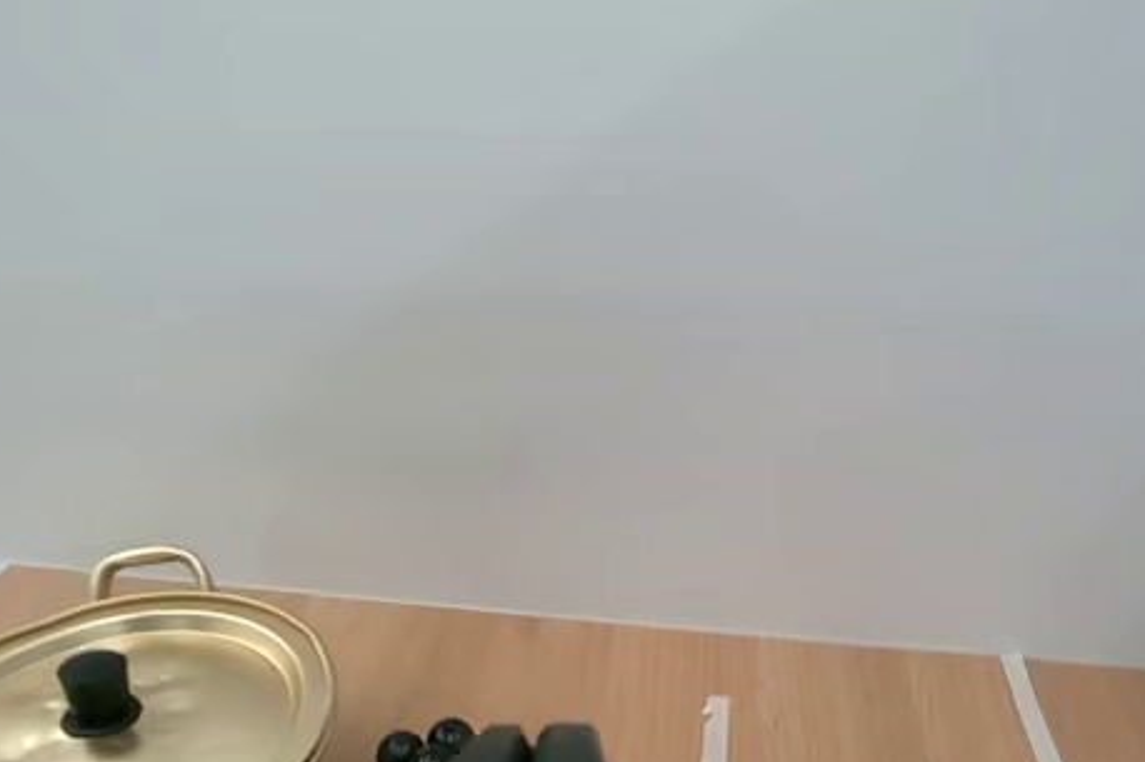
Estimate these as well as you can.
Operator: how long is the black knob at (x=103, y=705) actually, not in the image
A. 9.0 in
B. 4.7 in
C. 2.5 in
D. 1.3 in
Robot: D. 1.3 in
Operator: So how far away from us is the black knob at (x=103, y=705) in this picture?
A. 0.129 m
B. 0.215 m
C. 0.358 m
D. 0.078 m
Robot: C. 0.358 m
